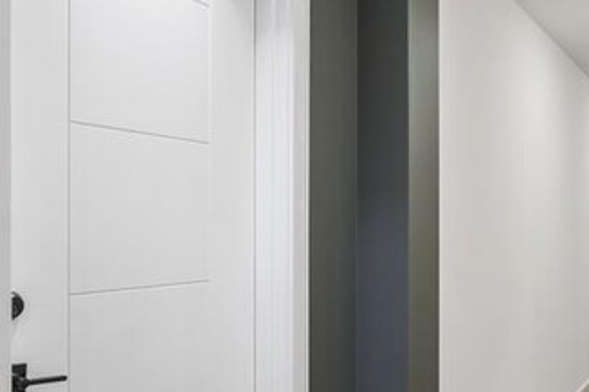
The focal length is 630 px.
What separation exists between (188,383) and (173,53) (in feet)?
3.02

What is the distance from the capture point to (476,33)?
301 centimetres

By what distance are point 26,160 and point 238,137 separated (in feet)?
2.38

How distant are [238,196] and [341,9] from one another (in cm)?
83

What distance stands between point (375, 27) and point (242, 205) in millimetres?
879

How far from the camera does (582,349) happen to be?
4.83 m

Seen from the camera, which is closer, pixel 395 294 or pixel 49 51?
pixel 49 51

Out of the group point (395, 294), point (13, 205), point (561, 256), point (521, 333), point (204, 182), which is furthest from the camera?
point (561, 256)

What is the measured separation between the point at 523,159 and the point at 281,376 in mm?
2274

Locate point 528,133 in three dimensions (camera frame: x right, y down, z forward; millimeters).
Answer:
(1383, -361, 3716)

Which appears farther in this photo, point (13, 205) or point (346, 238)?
point (346, 238)

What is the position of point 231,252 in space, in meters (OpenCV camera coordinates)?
(-0.19, 0.18, 1.92)

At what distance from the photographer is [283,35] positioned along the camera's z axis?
1981mm

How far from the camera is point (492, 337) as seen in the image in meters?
3.06

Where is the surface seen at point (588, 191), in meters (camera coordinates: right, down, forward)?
(2.42, -0.03, 5.15)

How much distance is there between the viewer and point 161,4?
1.71 meters

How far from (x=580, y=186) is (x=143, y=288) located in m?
4.24

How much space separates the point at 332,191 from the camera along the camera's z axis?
2.20 metres

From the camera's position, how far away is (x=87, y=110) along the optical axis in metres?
1.51

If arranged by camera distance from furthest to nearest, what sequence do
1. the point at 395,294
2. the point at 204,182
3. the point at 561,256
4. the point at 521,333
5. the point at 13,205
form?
1. the point at 561,256
2. the point at 521,333
3. the point at 395,294
4. the point at 204,182
5. the point at 13,205

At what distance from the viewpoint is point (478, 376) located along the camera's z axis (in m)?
2.89

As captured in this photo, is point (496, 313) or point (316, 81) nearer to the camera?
point (316, 81)

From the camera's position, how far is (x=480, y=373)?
114 inches
